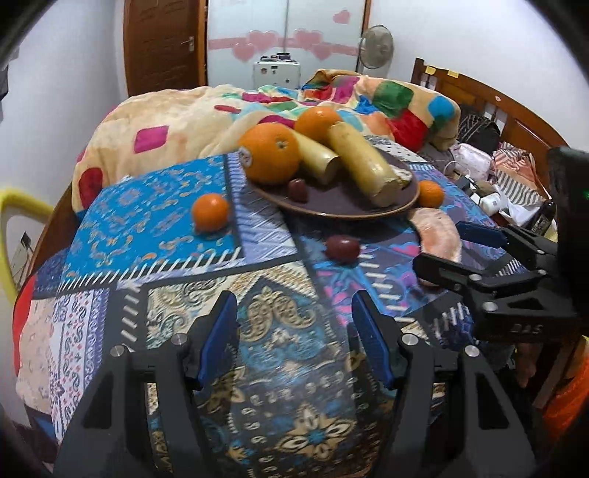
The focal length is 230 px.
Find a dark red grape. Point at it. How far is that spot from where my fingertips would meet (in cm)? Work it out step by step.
Where the fingertips would meet: pixel (295, 296), depth ≈ 13.1 cm
Dark red grape: pixel (342, 248), depth ≈ 16.0 cm
Forward = object depth - fingertip depth = 16.0 - 13.1 = 2.9 cm
Right of the fingertips ≈ 3.4 cm
Down from the fingertips ≈ -2.6 cm
Distance = √(forward² + right² + down²) = √(2.9² + 3.4² + (-2.6)²) = 5.2 cm
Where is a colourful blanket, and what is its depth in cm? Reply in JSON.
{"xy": [387, 99], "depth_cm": 63.3}
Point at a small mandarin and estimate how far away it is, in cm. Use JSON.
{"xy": [211, 212], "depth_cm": 17.3}
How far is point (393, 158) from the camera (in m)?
0.268
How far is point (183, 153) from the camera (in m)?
0.419
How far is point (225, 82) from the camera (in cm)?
156.2
